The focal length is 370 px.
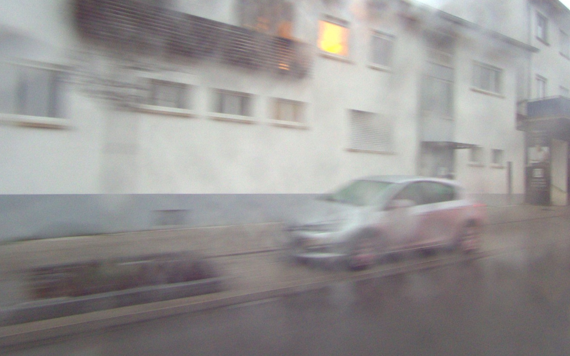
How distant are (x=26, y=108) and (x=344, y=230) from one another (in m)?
6.81

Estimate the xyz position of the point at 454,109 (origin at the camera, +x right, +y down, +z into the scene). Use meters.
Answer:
(6.91, -2.70, 15.11)

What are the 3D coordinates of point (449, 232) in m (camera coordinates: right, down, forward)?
(3.12, 0.99, 7.07)

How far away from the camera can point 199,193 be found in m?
9.44

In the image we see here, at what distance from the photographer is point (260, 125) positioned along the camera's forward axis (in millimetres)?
10329

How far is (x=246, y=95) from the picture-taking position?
10.3 m

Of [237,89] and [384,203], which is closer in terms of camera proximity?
[384,203]

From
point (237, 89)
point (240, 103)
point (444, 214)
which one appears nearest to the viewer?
point (444, 214)

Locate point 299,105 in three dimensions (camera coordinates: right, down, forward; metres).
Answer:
(0.43, -2.12, 11.21)

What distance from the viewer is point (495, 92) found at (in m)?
16.6

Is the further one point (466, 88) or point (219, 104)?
point (466, 88)

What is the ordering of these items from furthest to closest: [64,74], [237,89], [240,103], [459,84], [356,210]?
[459,84] > [240,103] > [237,89] > [64,74] > [356,210]

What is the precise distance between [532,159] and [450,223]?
535 inches

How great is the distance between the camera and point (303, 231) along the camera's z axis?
6039 millimetres

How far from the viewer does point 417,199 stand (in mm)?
6731

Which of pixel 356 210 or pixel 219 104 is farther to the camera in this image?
pixel 219 104

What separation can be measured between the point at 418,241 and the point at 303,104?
228 inches

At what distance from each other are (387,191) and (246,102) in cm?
534

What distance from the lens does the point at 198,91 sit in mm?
9374

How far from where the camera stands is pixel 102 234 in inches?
315

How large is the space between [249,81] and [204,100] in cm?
141

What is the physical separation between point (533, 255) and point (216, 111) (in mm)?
15834

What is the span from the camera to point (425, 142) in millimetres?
14154
